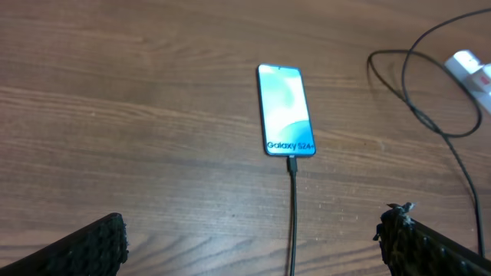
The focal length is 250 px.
the phone left or right of hand = right
the phone ahead of fingertips along the tool axis (inches) = 10
